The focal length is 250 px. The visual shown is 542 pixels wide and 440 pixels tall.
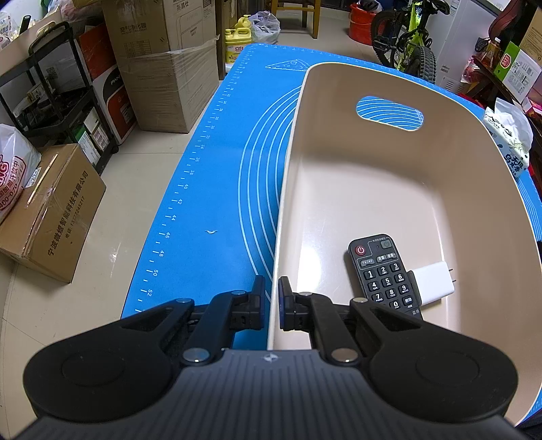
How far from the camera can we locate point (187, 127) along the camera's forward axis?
3.017 ft

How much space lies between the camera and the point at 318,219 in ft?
0.828

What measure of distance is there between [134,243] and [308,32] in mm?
1979

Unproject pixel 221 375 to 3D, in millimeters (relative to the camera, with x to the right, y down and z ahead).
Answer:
(-12, 35, 49)

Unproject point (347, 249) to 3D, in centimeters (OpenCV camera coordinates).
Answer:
(7.1, 2.8, 23.8)

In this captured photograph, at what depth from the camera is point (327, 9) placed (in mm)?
2089

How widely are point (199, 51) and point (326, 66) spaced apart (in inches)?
32.59

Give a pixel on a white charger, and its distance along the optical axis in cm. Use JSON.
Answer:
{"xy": [432, 279], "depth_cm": 20.0}

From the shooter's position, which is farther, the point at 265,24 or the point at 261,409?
the point at 265,24

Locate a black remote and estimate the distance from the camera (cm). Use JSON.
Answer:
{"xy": [383, 274], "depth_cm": 20.5}

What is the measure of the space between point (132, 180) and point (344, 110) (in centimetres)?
83.7

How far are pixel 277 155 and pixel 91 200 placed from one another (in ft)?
2.504

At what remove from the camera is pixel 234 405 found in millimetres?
40

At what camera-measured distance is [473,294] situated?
0.185 m

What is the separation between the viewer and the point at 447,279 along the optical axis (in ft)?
0.654

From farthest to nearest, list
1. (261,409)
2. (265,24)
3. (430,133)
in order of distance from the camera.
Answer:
(265,24) → (430,133) → (261,409)

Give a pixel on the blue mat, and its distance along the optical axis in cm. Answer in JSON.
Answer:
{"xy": [217, 176], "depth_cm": 27.1}

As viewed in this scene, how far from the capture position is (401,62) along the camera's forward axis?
701 millimetres

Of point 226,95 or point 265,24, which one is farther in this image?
point 265,24

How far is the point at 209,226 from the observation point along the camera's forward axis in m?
0.242

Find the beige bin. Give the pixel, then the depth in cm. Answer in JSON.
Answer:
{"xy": [390, 190], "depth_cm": 27.8}
